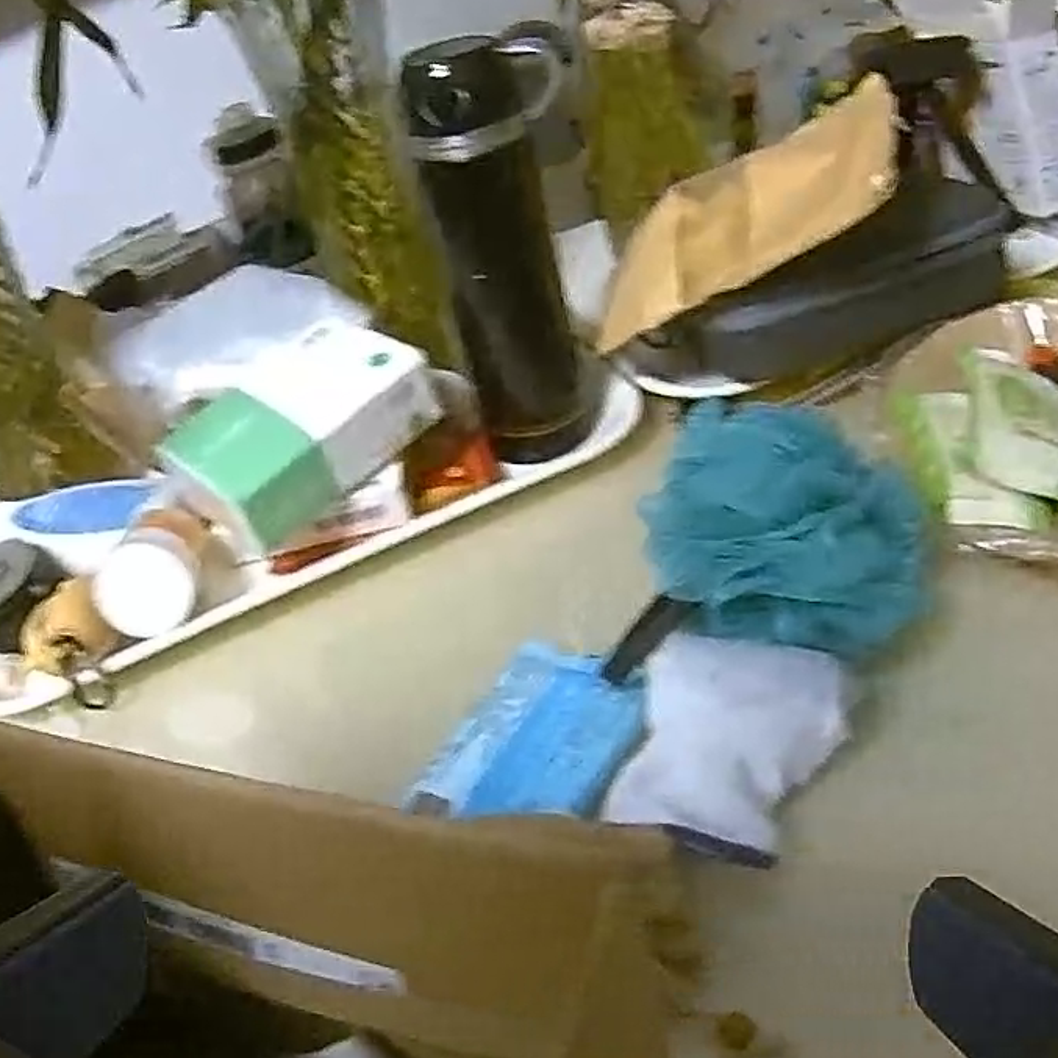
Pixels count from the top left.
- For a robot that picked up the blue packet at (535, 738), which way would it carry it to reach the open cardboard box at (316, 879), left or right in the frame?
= left
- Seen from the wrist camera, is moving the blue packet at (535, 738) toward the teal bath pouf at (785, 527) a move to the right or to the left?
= right
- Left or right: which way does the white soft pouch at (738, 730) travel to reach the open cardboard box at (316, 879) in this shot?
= left
